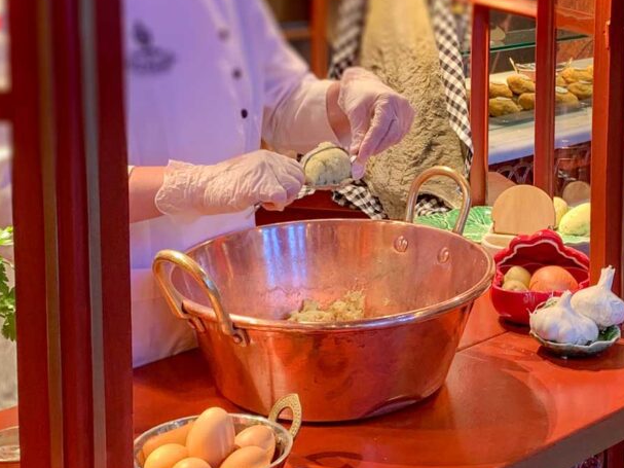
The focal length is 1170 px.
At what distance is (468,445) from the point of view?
1.42 meters

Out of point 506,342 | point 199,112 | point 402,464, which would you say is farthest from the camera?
point 506,342

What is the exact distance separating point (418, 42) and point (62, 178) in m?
0.44

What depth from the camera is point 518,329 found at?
1.79m

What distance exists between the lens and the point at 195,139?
45.4 inches

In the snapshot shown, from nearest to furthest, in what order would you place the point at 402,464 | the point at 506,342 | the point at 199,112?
the point at 199,112 → the point at 402,464 → the point at 506,342

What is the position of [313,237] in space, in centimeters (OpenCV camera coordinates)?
(0, 0, 163)

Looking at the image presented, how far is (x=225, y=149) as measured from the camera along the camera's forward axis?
124cm

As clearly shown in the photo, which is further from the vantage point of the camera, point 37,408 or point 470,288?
point 470,288

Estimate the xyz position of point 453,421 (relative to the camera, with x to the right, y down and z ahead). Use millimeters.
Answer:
(179, 235, 1479)

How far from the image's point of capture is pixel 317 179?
153 cm

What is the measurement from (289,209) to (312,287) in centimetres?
12

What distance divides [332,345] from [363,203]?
35 centimetres

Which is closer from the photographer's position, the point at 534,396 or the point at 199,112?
the point at 199,112

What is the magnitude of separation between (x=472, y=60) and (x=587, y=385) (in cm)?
48

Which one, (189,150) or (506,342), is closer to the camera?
(189,150)

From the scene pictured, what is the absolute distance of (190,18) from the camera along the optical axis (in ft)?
3.32

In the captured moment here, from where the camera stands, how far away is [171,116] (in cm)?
108

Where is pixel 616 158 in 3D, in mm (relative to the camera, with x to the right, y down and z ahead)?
(451, -111, 1720)

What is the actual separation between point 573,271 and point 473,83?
35 cm

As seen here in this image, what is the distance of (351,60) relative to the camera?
1220 mm

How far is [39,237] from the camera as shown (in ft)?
3.63

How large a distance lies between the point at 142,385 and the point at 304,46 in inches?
24.2
